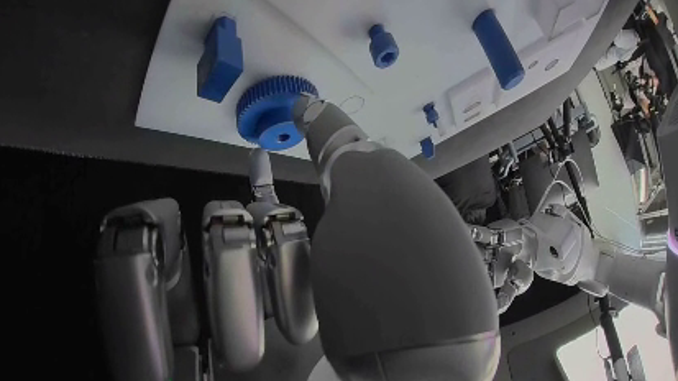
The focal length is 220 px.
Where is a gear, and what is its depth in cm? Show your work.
Position in the image: (272, 110)
Opposite edges: (262, 146), (285, 77)
Size in the image = √((285 - 262)² + (146 - 77)²) = 73 px
True size ≈ 4.1 cm
Depth = focal length · true size / size in the image = 220 · 4.1 / 73 = 12.4 cm
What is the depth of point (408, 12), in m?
0.09
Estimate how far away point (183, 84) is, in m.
0.10
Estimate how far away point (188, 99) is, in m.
0.12
